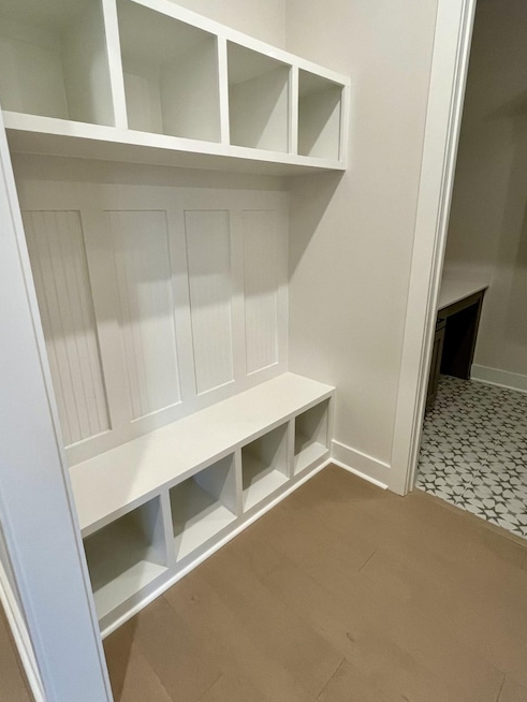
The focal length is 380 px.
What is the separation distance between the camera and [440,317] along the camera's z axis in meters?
2.29

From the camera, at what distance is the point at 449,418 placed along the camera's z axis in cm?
256

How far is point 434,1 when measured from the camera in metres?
1.27

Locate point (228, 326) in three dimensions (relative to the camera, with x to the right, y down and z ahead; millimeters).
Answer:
(-176, -123, 1798)

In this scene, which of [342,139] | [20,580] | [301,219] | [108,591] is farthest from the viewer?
[301,219]

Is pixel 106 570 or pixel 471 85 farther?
pixel 471 85

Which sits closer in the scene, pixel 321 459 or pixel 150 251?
pixel 150 251

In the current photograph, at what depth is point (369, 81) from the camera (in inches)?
58.0

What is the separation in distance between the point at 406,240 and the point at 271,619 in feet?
4.88

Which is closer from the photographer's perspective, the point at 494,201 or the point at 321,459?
the point at 321,459

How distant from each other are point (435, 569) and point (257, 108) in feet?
6.37

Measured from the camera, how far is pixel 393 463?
1873 millimetres

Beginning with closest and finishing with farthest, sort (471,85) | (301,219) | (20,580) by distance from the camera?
(20,580) → (301,219) → (471,85)

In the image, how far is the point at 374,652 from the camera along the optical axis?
4.07ft

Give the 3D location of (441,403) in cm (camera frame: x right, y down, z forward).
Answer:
(125, 36, 277)

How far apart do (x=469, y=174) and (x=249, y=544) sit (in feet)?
9.65

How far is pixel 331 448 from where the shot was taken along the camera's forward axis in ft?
6.95

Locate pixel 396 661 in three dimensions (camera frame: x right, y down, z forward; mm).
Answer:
(398, 936, 1219)

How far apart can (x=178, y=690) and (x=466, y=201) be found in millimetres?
3312

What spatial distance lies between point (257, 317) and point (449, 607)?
4.50 ft

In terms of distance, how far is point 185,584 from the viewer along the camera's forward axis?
1.43m

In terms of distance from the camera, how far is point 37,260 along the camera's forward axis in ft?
3.76

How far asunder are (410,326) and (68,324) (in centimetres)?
135
